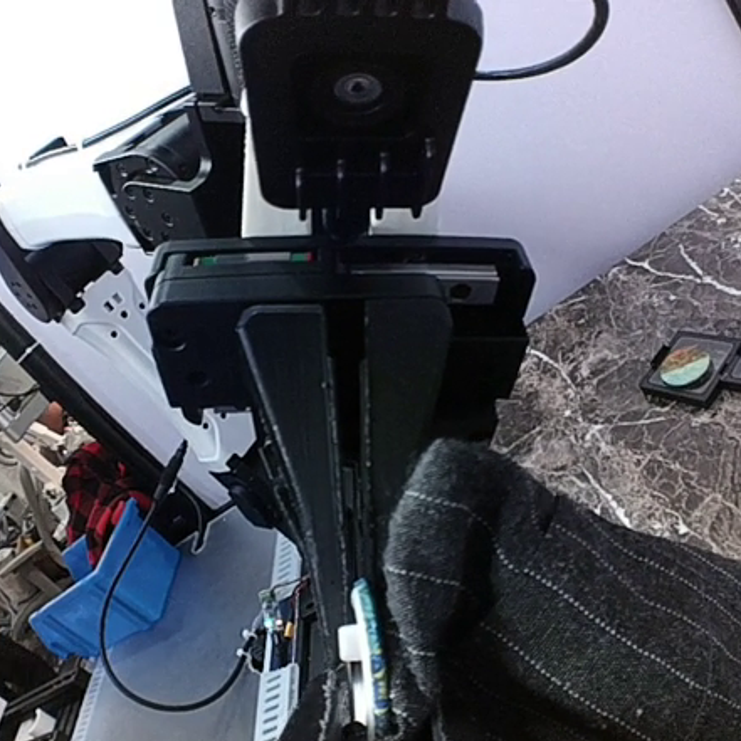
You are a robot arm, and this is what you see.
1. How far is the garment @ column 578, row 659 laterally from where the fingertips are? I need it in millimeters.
29 millimeters right
